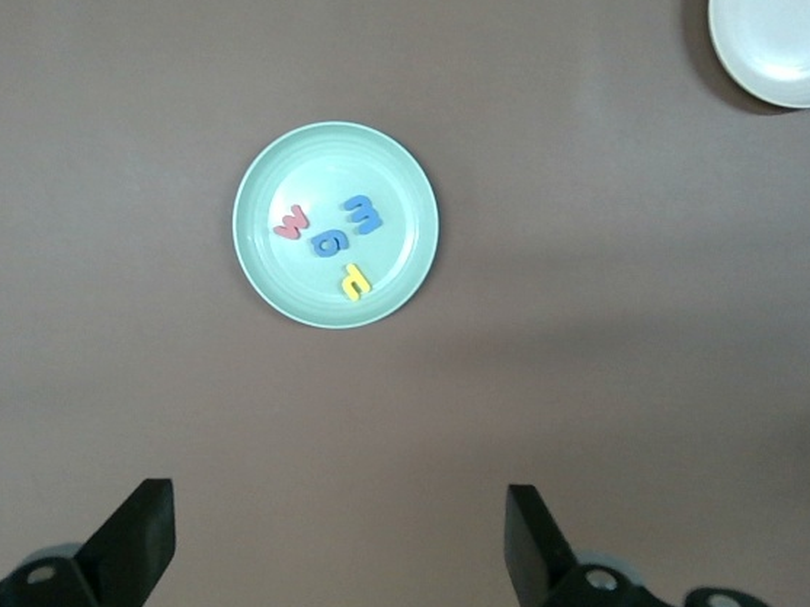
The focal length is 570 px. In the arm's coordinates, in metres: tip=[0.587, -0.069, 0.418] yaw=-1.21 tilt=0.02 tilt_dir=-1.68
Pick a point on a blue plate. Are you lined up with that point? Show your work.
Blue plate: pixel (335, 208)
Going straight down, the gripper lands at: (360, 323)
Error right in the picture ~ -0.022 m
Error up in the picture ~ 0.113 m
Picture right, in the arm's axes = (cos(yaw), sin(yaw)) = (cos(-1.21), sin(-1.21)) = (0.353, -0.936)
Picture up, in the arm's axes = (-sin(yaw), cos(yaw)) = (0.936, 0.353)
Move = error right * picture right + error up * picture up = -0.022 * (0.353, -0.936) + 0.113 * (0.936, 0.353) = (0.098, 0.060) m
New position = tip + move = (0.587, -0.069) + (0.098, 0.060) = (0.685, -0.009) m
Distance to move = sqrt(0.098**2 + 0.060**2) = 0.115 m
Lined up (within 0.02 m)? 0.115 >= 0.02, so no
